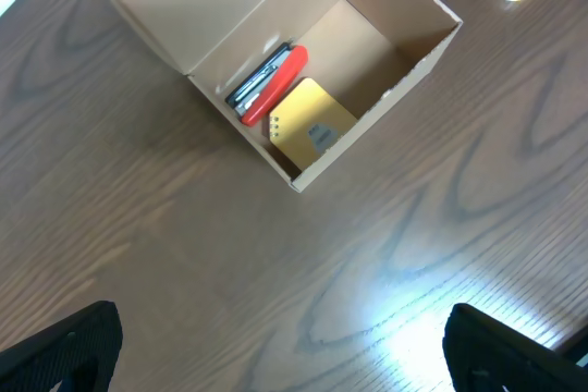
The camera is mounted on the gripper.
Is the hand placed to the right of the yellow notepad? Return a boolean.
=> False
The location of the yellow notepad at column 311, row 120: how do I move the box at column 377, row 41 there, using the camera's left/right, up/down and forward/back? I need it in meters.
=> Left: 0.073 meters, down: 0.089 meters, back: 0.010 meters
